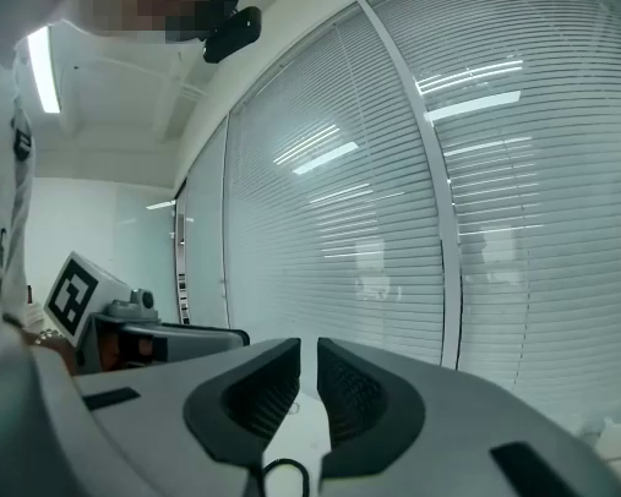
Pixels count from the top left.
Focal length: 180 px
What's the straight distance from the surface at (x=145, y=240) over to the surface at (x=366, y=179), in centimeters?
304.9

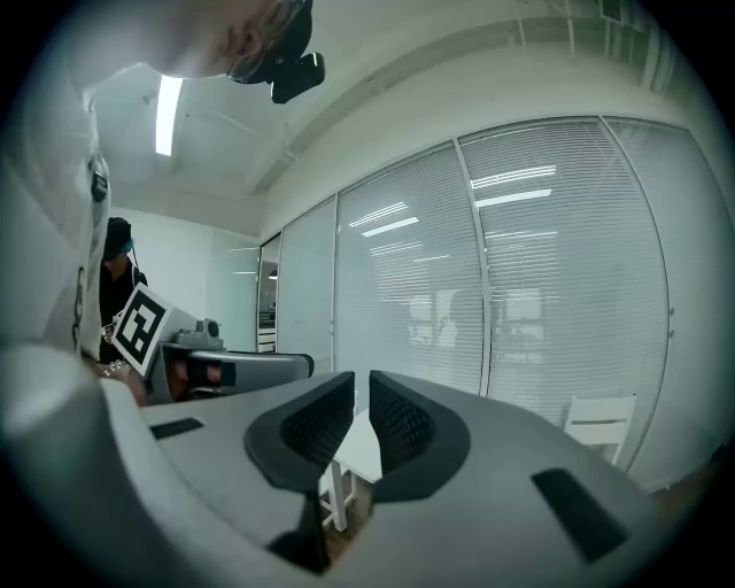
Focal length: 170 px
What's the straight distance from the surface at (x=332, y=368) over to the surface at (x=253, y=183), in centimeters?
330.5

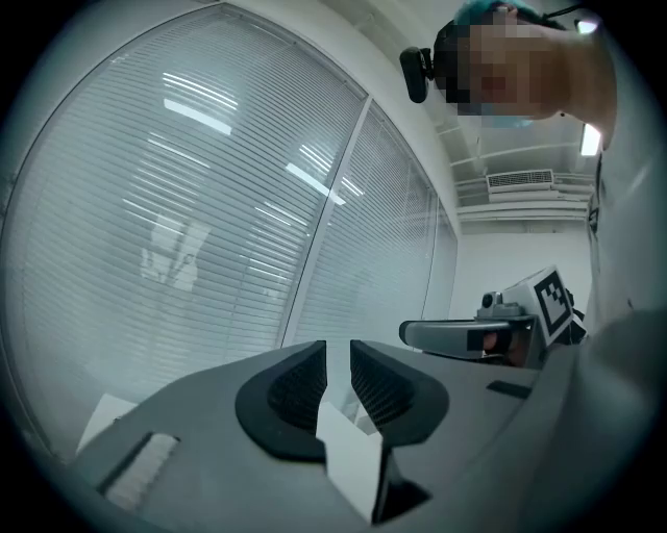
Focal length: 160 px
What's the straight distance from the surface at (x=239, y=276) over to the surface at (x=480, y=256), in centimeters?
275.2

